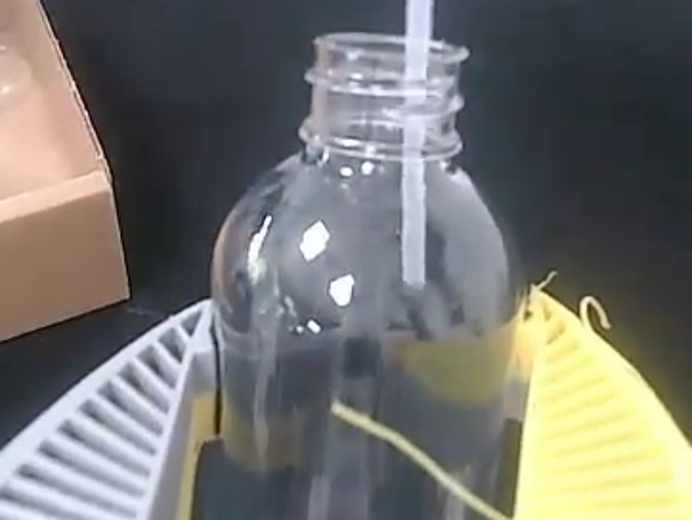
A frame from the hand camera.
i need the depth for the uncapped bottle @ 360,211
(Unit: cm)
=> 11 centimetres
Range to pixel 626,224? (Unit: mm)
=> 330 millimetres
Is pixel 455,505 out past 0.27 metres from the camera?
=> No
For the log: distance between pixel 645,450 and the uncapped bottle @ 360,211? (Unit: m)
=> 0.04 metres
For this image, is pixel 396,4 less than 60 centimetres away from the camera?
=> Yes
